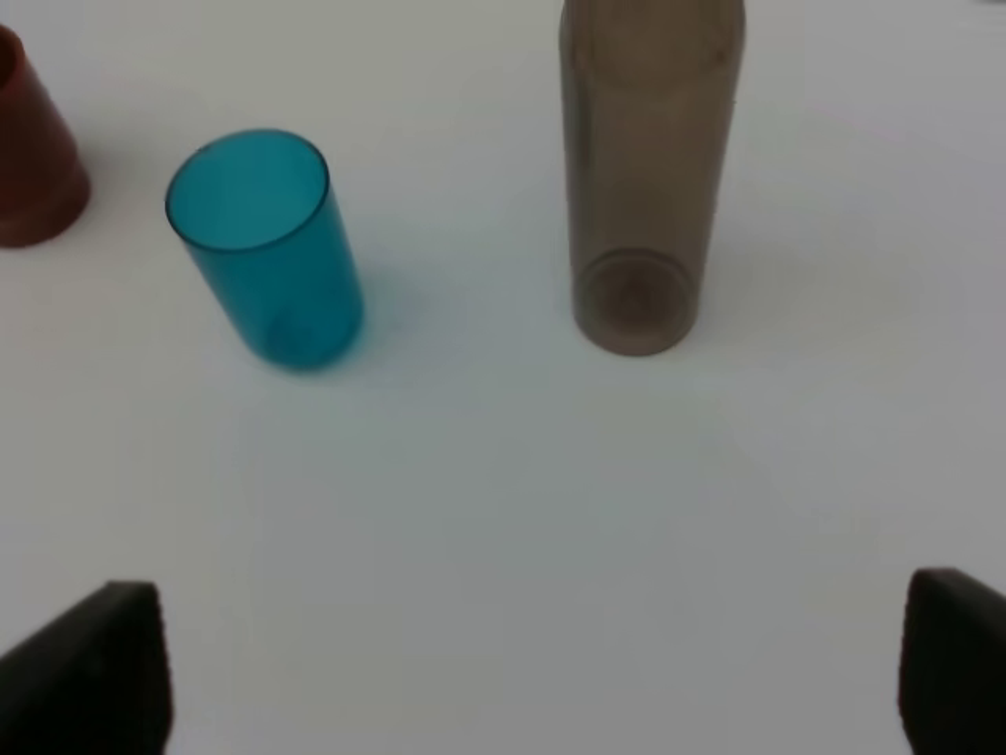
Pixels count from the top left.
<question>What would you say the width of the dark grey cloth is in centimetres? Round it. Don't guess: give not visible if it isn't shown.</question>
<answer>not visible</answer>
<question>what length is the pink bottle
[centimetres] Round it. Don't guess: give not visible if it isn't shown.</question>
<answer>not visible</answer>
<question>Locate the teal cup with one point. Don't guess: give not visible if it isn't shown.</question>
<answer><269, 250></answer>
